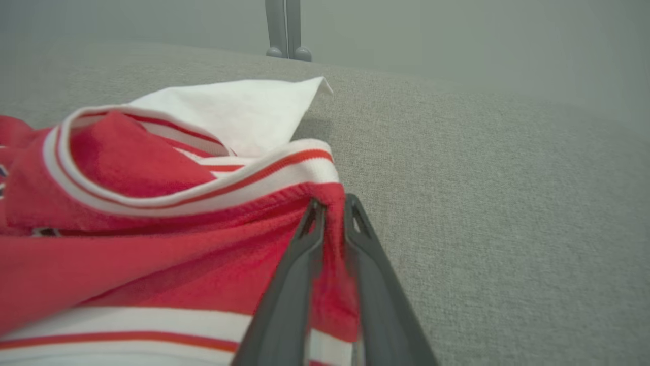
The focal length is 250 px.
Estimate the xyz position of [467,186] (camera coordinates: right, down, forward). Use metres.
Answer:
(0.098, 0.003, 0.171)

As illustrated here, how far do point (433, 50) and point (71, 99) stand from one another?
589mm

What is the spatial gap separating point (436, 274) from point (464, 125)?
0.146 m

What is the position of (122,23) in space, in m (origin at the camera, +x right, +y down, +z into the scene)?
(-0.494, -0.386, 0.587)

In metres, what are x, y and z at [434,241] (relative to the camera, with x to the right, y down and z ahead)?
(0.062, 0.034, 0.142)

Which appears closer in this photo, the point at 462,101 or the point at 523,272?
the point at 523,272

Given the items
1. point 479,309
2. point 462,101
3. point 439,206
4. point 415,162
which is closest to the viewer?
point 479,309

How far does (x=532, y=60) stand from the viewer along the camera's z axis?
1.638 feet

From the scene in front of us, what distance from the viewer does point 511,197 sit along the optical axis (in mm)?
168

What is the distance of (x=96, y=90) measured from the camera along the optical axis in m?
0.214

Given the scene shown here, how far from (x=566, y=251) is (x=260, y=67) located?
0.294 metres

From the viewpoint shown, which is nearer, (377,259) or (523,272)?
(377,259)

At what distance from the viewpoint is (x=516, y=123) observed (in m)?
0.228

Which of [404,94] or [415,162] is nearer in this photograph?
[415,162]

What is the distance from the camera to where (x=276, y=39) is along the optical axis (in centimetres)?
56.8

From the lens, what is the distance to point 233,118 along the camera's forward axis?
0.135 m

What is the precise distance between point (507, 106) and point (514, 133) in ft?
0.161

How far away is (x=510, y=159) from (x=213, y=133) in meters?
0.213

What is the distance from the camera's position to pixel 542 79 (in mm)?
521

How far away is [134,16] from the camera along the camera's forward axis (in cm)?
56.9

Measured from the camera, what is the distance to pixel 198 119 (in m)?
0.134

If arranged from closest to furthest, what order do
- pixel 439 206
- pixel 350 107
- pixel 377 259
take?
pixel 377 259 → pixel 439 206 → pixel 350 107

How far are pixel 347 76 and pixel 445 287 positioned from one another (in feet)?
0.699
